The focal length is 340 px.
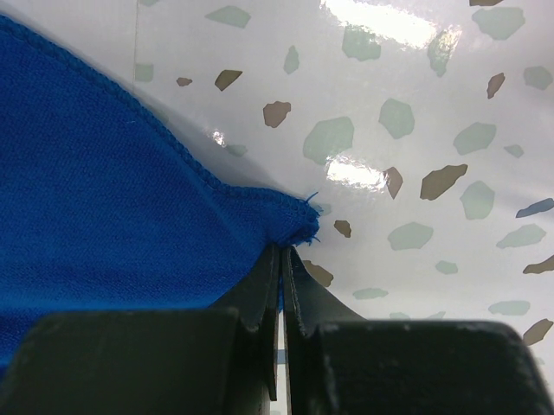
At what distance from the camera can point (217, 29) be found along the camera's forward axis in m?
0.110

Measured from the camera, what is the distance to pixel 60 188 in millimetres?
132

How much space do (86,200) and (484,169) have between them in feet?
0.524

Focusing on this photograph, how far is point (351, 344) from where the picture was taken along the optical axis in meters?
0.032

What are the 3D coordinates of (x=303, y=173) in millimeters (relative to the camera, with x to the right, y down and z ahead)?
(8, -16, 134)

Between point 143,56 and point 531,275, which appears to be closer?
point 143,56

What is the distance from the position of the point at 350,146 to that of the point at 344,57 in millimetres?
32

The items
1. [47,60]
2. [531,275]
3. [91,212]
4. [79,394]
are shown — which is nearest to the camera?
[79,394]

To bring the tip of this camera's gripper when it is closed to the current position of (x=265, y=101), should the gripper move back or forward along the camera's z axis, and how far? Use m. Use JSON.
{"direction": "back", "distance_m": 0.028}

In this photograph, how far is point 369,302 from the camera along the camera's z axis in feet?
0.550

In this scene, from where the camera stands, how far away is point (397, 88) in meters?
0.120

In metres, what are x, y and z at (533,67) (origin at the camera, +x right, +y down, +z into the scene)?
(0.087, -0.051, 0.117)

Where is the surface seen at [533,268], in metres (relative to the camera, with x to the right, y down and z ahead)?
(0.119, 0.026, 0.160)

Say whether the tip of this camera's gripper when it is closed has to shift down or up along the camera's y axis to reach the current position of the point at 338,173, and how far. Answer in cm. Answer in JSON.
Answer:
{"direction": "up", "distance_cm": 3.4}

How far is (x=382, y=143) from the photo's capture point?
12.9cm

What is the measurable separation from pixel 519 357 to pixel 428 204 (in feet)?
0.390

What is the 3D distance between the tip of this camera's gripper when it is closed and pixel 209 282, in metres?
0.036

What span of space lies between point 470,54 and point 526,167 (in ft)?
0.175

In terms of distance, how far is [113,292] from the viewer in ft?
0.505

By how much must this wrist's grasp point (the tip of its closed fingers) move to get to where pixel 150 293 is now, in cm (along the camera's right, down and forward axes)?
(-6.0, 1.9, 0.6)

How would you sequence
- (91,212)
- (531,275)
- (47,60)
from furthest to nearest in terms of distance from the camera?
(531,275), (91,212), (47,60)

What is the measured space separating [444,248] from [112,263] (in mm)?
149

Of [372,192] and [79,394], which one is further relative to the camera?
[372,192]

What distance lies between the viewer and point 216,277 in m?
0.154

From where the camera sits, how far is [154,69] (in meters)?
0.115

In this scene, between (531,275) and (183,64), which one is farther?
(531,275)
